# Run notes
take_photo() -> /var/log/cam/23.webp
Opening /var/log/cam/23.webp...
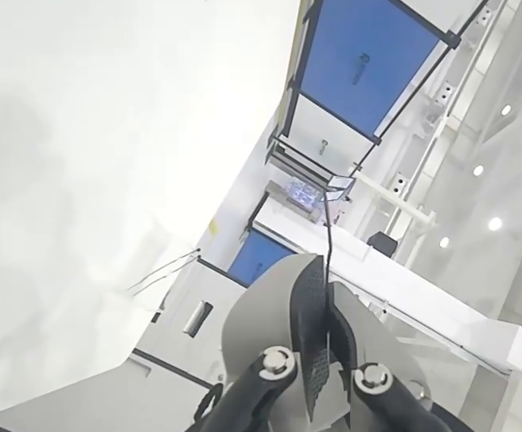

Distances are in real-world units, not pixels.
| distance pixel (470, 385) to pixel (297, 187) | 3.60 meters |
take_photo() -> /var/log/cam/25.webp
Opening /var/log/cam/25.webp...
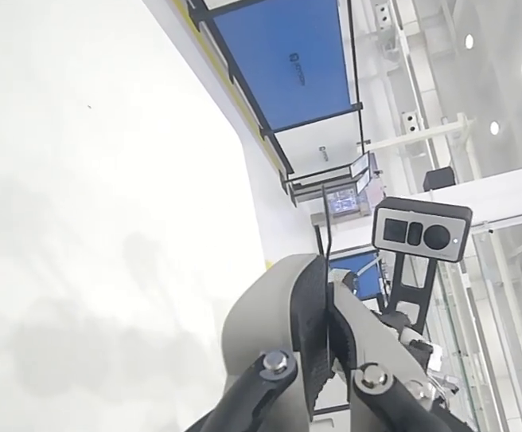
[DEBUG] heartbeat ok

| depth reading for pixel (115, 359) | 0.28 meters |
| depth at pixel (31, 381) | 0.22 meters |
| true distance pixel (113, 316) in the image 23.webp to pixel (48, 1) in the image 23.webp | 0.40 meters |
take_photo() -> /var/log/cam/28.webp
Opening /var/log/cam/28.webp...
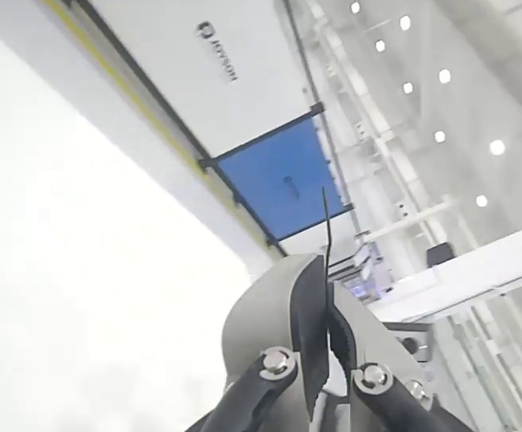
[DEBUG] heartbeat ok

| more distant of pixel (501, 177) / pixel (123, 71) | Pixel (501, 177) |
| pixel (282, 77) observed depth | 2.56 meters |
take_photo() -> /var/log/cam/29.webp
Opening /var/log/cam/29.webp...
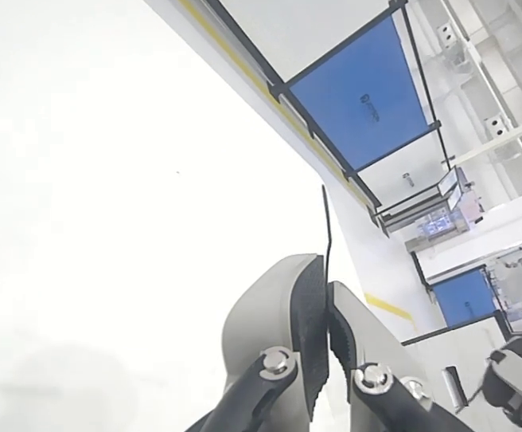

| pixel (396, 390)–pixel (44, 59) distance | 0.31 meters |
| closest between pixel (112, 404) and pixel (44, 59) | Pixel (112, 404) |
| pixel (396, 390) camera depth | 0.07 meters |
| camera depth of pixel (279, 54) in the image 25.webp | 2.97 meters |
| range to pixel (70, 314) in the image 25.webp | 0.26 meters |
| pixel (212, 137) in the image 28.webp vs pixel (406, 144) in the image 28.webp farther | Pixel (406, 144) in the image 28.webp |
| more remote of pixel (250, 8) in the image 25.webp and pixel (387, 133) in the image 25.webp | Pixel (387, 133) in the image 25.webp |
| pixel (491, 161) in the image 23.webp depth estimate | 5.52 meters |
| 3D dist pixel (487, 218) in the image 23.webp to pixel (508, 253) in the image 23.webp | 0.86 meters |
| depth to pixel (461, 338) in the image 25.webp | 5.13 meters |
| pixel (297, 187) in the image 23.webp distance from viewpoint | 5.06 meters |
